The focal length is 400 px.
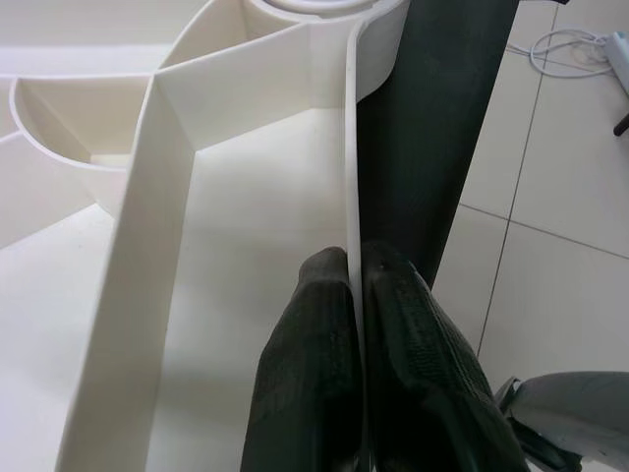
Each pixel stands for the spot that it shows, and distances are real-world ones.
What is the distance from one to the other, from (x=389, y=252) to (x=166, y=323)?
0.281ft

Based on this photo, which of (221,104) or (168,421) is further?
(221,104)

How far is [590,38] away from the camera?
1.123 m

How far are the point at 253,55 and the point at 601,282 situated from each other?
3.082 feet

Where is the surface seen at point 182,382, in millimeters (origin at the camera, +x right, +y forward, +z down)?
(-42, 122, 45)

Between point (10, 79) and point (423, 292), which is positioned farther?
point (10, 79)

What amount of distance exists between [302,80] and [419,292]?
0.377 ft

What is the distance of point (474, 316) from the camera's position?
83.0cm

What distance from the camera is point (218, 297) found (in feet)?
0.441

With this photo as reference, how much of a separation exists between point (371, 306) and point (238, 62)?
109 mm

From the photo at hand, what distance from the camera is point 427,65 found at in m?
0.174

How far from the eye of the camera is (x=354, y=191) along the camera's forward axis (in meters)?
0.111

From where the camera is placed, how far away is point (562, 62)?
1.098 meters

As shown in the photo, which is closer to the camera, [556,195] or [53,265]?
[53,265]

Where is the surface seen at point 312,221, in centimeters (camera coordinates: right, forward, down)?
(-0.3, 14.5, -0.4)

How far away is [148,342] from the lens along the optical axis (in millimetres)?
120

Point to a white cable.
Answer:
[568,76]

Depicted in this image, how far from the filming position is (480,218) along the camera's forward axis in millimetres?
916
